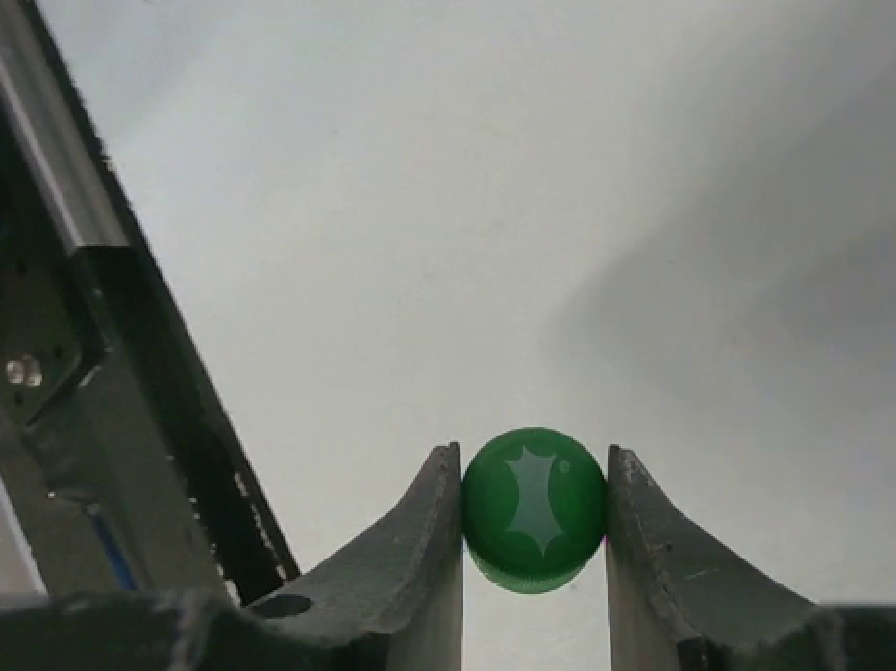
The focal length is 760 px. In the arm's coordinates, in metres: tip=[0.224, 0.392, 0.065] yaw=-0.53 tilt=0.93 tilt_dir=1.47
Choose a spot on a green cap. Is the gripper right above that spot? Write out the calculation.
Green cap: pixel (531, 489)
Going straight down, the gripper lands at: (540, 464)
Gap right in the picture ≈ 0.008 m
Gap up in the picture ≈ -0.001 m
Picture right, in the arm's axes = (cos(yaw), sin(yaw)) = (cos(-0.53), sin(-0.53)) = (0.863, -0.506)
Picture up, in the arm's axes = (-sin(yaw), cos(yaw)) = (0.506, 0.863)
Move = gap right × picture right + gap up × picture up = 0.008 × (0.863, -0.506) + (-0.001) × (0.506, 0.863) = (0.006, -0.005) m
New position = tip + move = (0.224, 0.392) + (0.006, -0.005) = (0.230, 0.387) m
Distance to move = √(0.006² + (-0.005)²) = 0.008 m
Lined up (within 0.02 m)? 0.008 < 0.02, so yes
